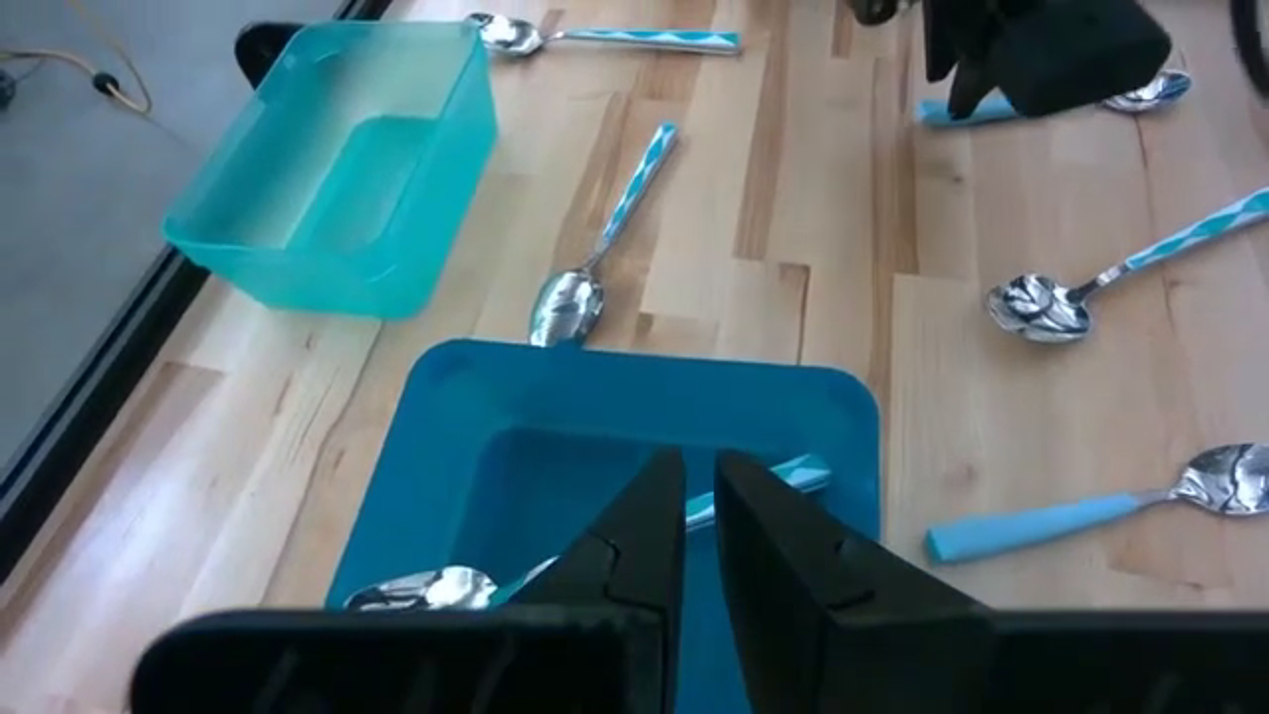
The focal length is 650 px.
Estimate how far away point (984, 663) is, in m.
0.036
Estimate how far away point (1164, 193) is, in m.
0.352
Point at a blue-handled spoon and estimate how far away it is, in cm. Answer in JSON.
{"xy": [1038, 308], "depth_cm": 30.7}
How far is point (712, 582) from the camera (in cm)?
27.2
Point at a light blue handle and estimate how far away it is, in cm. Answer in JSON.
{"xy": [980, 536], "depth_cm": 26.4}
